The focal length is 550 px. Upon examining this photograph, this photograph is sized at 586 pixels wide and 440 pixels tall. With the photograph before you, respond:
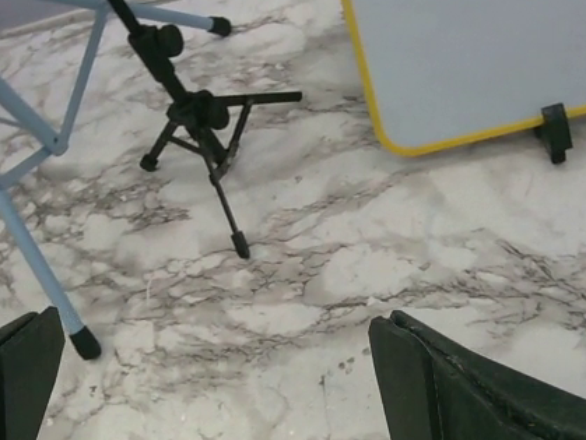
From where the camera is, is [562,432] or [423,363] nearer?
[562,432]

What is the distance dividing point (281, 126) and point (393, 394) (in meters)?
0.40

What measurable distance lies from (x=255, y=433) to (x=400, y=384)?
0.863ft

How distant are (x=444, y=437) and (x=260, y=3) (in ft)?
1.99

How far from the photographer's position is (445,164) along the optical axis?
0.43 metres

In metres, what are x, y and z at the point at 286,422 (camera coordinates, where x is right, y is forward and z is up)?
(-0.005, 0.362, -0.136)

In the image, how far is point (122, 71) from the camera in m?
0.66

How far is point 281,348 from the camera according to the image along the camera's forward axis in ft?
1.29

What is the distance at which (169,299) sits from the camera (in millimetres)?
450

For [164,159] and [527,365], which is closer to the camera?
[527,365]

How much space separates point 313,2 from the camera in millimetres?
600

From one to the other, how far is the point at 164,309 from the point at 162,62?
0.20 m

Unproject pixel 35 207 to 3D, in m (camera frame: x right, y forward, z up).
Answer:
(-0.283, 0.580, 0.014)

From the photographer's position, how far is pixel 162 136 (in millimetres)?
484

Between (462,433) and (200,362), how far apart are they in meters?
0.34

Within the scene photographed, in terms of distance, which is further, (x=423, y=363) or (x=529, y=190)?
(x=529, y=190)

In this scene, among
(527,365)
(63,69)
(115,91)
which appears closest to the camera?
(527,365)

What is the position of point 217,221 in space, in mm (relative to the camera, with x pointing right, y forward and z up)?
(-67, 479, -1)

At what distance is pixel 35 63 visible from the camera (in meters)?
0.76

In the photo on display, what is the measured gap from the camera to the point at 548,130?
0.38 metres

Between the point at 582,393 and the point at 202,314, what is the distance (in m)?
0.26

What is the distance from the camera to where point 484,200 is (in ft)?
1.32

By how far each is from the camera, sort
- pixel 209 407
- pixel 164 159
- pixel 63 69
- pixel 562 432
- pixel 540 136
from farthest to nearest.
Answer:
pixel 63 69
pixel 164 159
pixel 540 136
pixel 209 407
pixel 562 432
